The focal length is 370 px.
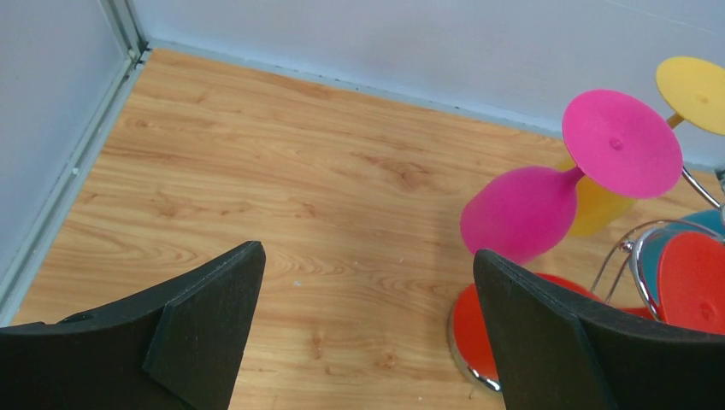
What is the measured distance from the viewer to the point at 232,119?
1.817 ft

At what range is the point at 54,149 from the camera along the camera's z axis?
48.4 cm

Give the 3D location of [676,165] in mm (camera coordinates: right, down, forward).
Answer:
(178, -25, 211)

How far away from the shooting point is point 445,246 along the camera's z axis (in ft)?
1.765

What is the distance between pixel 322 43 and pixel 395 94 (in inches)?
5.99

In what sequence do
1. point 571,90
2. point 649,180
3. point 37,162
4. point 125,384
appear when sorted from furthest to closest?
point 571,90 > point 37,162 > point 649,180 > point 125,384

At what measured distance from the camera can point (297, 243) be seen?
0.489 meters

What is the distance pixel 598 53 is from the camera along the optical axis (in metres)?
0.571

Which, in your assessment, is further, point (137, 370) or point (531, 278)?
point (531, 278)

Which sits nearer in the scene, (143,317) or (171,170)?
(143,317)

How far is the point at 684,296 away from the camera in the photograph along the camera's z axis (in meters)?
0.167

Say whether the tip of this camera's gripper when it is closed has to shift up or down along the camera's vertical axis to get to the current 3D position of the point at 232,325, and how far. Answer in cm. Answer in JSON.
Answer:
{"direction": "down", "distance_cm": 1.9}

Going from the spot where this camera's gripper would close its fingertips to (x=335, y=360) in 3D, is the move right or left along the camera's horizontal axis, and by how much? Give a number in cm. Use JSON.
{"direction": "left", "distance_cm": 3.9}

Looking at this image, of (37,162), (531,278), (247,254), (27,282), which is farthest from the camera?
(37,162)

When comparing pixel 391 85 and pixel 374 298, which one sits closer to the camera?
pixel 374 298

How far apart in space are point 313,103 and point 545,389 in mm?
574

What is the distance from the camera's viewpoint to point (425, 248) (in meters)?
0.530

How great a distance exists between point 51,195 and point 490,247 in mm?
560

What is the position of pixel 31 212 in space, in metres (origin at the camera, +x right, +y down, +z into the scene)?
(-0.431, 0.004, 0.465)

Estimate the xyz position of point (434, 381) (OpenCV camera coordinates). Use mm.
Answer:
(80, 211, 449)

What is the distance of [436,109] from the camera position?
66.3cm

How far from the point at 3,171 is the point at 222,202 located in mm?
233

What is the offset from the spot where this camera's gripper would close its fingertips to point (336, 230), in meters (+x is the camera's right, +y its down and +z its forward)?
(-0.044, 0.011, 0.362)

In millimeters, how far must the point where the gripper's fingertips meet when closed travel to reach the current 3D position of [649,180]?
170

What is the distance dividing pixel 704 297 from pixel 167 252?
48.9 centimetres

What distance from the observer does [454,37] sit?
1.861ft

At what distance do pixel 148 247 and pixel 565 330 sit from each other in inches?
18.89
